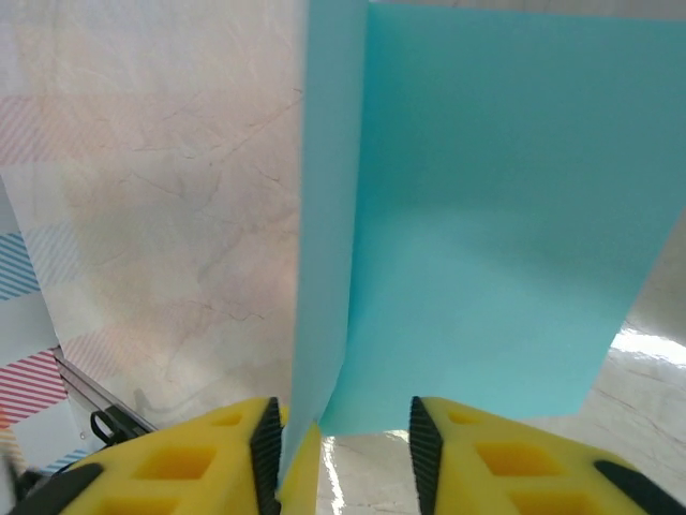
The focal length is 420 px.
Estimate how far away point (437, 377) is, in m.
0.155
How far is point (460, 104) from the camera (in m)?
0.120
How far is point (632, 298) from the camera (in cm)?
10.6
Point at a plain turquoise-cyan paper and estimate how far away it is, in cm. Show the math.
Position in the image: (522, 177)
Opposite edges: (357, 211), (660, 246)
Size in pixels = √((660 - 357)² + (246 - 211)²) = 305 px
True size ≈ 9.1 cm
Depth = focal length × true size / size in pixels = 420 × 9.1 / 305 = 12.5 cm
